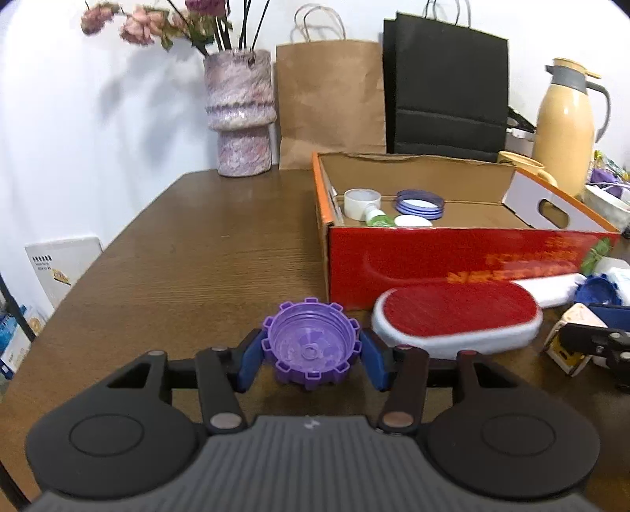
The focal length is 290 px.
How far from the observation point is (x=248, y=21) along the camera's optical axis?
437mm

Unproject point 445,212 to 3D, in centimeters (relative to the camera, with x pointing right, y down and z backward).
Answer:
(18.1, -6.9, -37.0)

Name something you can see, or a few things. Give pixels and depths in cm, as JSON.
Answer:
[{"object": "purple cap", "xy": [310, 345], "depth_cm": 15.1}, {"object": "red box", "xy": [452, 259], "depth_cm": 18.7}, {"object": "table", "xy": [189, 252], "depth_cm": 29.5}]

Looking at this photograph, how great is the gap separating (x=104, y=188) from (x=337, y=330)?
0.767m

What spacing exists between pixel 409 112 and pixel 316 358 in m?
0.484

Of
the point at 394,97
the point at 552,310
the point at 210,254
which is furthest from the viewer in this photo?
the point at 394,97

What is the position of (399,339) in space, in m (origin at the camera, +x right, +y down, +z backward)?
(0.048, 0.044, -0.158)

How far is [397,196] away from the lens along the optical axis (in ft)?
1.237

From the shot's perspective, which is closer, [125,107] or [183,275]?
[183,275]

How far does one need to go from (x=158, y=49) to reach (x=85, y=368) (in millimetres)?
646

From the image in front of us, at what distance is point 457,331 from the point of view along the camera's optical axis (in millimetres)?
158

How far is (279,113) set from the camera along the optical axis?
20.51 inches

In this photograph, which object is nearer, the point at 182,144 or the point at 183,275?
the point at 183,275

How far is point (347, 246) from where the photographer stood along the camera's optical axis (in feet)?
0.589

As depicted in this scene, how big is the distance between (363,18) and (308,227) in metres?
0.482

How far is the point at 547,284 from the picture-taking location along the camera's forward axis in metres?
0.196

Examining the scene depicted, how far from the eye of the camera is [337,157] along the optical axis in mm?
367

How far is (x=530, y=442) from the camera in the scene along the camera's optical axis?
4.1cm
